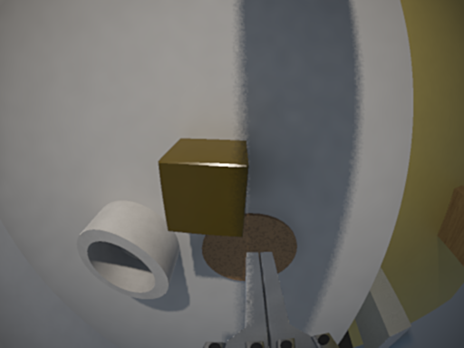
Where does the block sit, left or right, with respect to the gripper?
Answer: left
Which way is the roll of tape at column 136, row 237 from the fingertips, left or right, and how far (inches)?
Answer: left: 3.8 in
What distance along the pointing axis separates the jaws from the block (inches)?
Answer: 0.9 in
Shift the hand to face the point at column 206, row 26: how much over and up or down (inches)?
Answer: left: 1.4 in, up: 5.4 in
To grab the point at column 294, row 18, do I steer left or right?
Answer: right
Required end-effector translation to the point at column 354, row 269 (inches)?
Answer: right: 5.8 in, down: 4.7 in, forward: 3.0 in
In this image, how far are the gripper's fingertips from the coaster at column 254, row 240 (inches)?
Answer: 3.5 in
